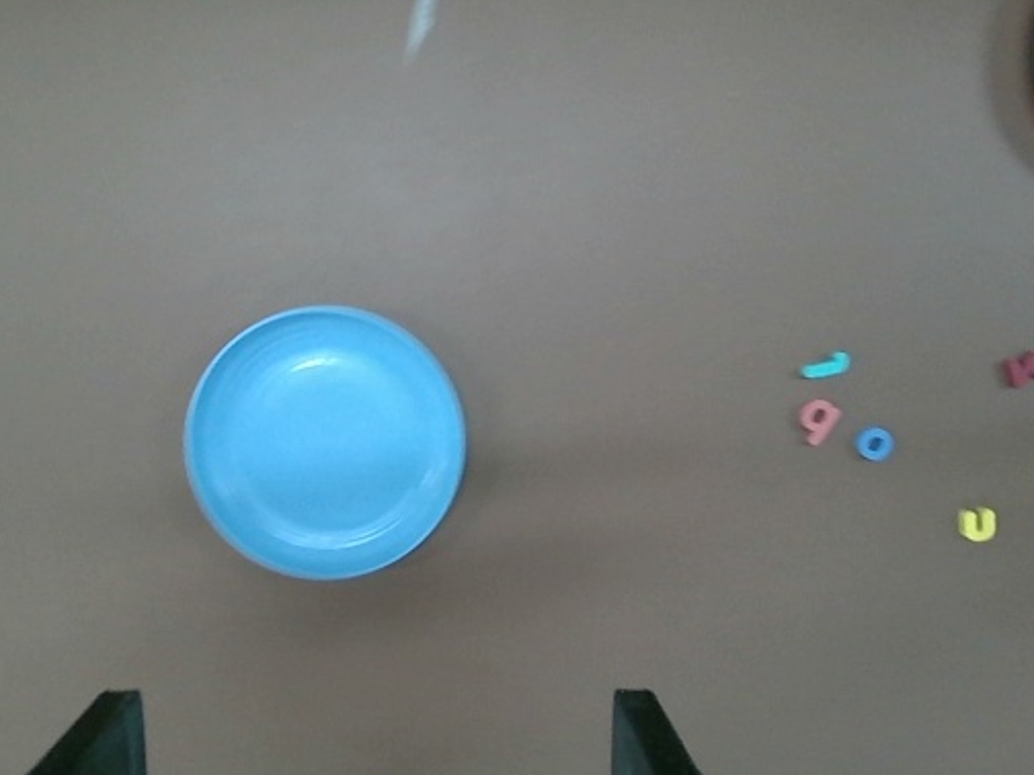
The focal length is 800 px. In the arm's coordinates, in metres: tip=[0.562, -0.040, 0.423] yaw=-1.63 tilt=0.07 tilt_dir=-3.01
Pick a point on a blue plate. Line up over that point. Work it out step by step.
Blue plate: pixel (327, 427)
Where the gripper would land: (408, 399)
Error right in the image ≈ -0.060 m
Error up in the image ≈ -0.019 m
Image right, in the arm's axes = (cos(yaw), sin(yaw)) = (cos(-1.63), sin(-1.63)) = (-0.059, -0.998)
Image up, in the arm's axes = (-sin(yaw), cos(yaw)) = (0.998, -0.059)
Move = error right × image right + error up × image up = -0.060 × (-0.059, -0.998) + (-0.019) × (0.998, -0.059) = (-0.015, 0.061) m
Target = tip + move = (0.562, -0.040) + (-0.015, 0.061) = (0.547, 0.021) m
Distance to move = √((-0.015)² + 0.061²) = 0.063 m
Lined up already (within 0.02 m)? 0.063 ≥ 0.02, so no
